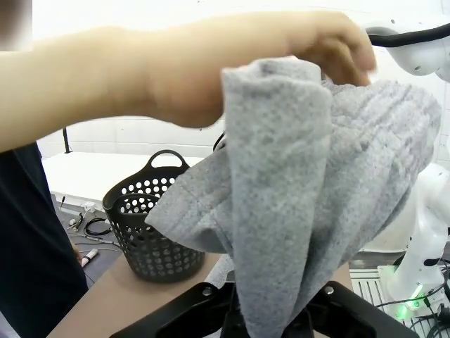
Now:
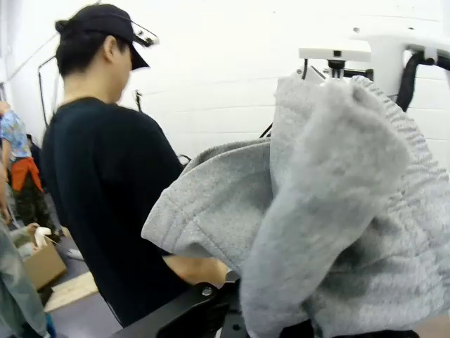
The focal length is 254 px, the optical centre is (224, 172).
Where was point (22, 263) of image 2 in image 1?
out of view
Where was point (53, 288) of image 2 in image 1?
out of view
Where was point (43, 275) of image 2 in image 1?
out of view
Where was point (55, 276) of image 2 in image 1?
out of view
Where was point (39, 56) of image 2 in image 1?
out of view
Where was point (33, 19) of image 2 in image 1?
out of view
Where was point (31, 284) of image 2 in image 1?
out of view
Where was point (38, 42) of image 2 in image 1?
out of view
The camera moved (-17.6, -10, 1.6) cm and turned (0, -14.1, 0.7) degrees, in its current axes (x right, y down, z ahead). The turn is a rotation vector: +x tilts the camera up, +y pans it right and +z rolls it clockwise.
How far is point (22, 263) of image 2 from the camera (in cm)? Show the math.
Same point in image 1: out of view, so can't triangulate
Depth by eye ≈ 126.5 cm
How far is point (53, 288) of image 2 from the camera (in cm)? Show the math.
Same point in image 1: out of view, so can't triangulate
Depth by eye ≈ 179.6 cm
